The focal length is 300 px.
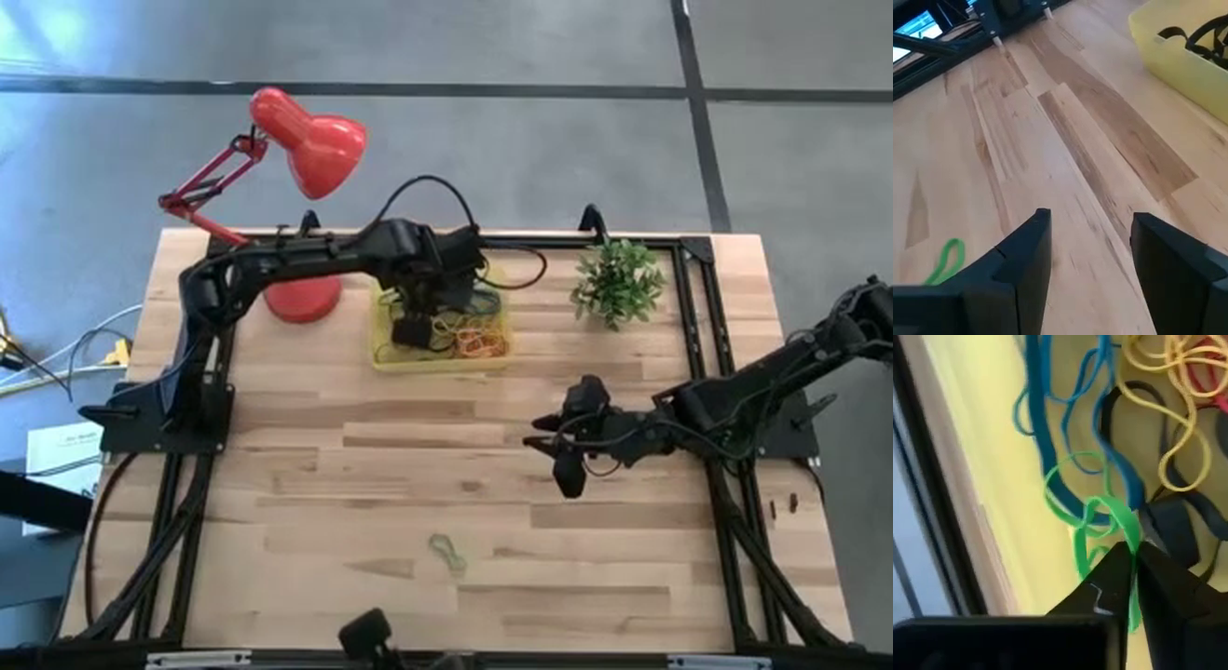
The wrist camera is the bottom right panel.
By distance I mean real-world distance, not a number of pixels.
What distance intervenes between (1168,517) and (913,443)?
0.183m

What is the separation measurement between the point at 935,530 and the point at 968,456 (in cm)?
6.6

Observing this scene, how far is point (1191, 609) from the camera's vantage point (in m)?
0.058

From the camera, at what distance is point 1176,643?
6.1 centimetres

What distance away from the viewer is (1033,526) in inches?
8.74

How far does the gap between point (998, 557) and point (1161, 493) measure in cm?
13.9

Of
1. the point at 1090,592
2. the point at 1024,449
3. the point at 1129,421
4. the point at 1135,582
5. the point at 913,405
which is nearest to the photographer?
the point at 1090,592

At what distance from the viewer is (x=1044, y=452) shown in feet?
0.612

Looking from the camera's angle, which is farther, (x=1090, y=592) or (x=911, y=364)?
(x=911, y=364)

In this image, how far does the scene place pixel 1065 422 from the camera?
189 mm

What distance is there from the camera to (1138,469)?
7.03 inches

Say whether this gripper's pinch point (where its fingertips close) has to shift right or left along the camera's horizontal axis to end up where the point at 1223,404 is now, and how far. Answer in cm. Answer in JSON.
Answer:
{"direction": "right", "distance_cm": 5.2}

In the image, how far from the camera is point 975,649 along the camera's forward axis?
37 mm

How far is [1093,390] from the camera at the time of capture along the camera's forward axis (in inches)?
6.95

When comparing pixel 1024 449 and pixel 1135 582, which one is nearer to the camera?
pixel 1135 582

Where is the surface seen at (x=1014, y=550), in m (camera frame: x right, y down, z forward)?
(-0.034, 0.037, 0.239)

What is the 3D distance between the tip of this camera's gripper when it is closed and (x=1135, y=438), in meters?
0.092

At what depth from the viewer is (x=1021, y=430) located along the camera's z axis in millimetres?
198

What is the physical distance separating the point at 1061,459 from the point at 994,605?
5.63 inches

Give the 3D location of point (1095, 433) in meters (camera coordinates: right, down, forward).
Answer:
(0.021, -0.041, 0.179)

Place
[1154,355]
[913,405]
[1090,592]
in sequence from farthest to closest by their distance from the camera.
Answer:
[913,405] → [1154,355] → [1090,592]

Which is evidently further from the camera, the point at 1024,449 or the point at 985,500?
the point at 985,500

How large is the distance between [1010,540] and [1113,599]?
0.179m

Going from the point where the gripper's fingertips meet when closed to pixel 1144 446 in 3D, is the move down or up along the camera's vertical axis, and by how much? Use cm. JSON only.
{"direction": "up", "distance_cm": 5.3}

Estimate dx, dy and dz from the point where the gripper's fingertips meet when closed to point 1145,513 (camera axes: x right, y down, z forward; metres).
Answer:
(0.020, -0.014, 0.059)

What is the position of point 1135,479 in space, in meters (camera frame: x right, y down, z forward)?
(0.043, -0.013, 0.169)

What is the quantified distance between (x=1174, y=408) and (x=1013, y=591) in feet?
0.605
